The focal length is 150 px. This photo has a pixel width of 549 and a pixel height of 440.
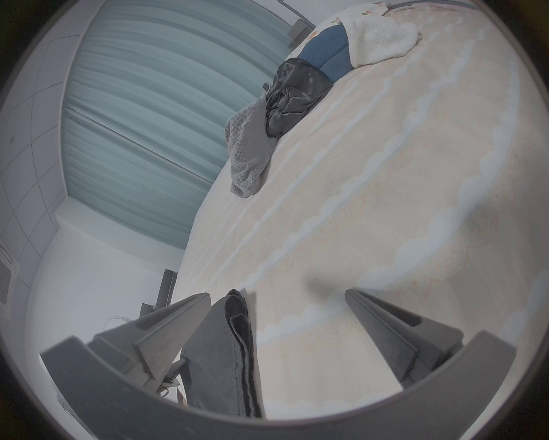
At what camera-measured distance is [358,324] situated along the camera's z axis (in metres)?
0.076

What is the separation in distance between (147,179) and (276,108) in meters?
1.911

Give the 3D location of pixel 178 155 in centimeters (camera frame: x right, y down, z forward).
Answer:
(-100.3, -67.1, 131.1)

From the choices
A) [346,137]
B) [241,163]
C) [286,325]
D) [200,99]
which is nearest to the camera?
[286,325]

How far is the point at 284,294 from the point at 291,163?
0.190 metres

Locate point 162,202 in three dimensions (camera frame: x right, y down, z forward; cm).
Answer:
(-147.2, -24.0, 166.6)

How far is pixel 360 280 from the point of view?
0.088 m

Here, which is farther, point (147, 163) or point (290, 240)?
point (147, 163)

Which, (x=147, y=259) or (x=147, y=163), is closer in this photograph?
(x=147, y=163)

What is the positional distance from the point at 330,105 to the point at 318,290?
0.274 meters

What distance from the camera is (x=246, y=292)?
19.0cm

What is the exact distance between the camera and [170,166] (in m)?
1.369

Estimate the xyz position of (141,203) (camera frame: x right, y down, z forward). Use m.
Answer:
(-1.830, -0.235, 1.612)

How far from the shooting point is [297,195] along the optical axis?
0.184 meters

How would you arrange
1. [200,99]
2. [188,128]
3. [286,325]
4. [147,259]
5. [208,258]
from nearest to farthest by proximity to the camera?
[286,325] → [208,258] → [200,99] → [188,128] → [147,259]

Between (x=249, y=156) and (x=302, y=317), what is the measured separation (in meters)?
0.288

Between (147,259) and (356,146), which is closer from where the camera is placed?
(356,146)

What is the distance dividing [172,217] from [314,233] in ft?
7.500

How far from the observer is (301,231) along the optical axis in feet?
0.507

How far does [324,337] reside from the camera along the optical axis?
8.8cm

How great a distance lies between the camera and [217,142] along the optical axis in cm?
129.2

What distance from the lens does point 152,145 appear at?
1.164m

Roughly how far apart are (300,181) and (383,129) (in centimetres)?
11.5
